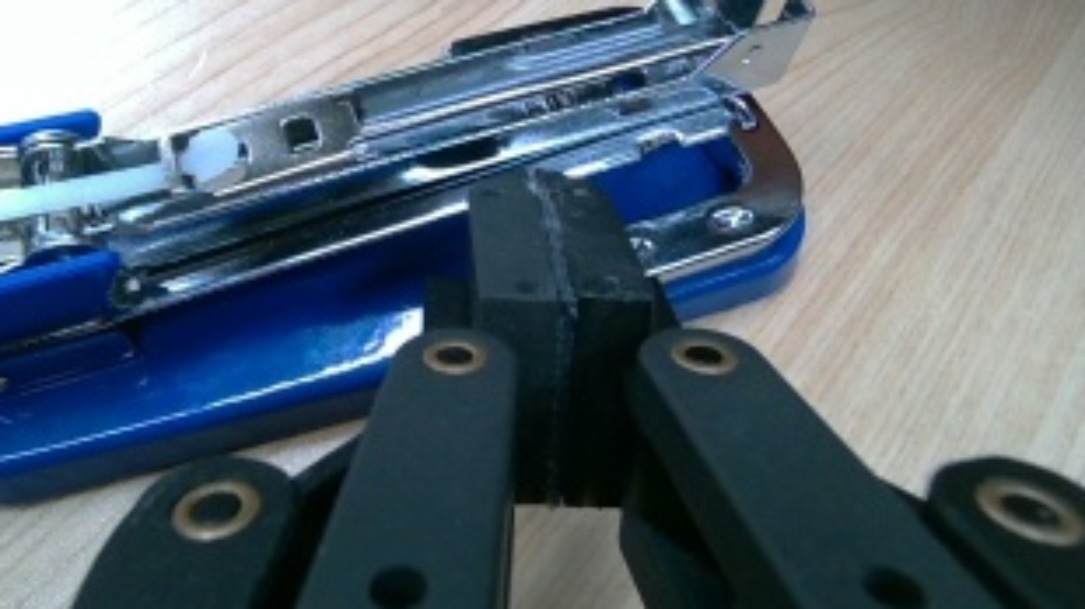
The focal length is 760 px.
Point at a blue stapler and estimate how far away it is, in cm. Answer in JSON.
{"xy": [152, 292], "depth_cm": 10.0}
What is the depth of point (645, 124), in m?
0.115
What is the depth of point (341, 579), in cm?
4.9
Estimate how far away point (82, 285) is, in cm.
9.0
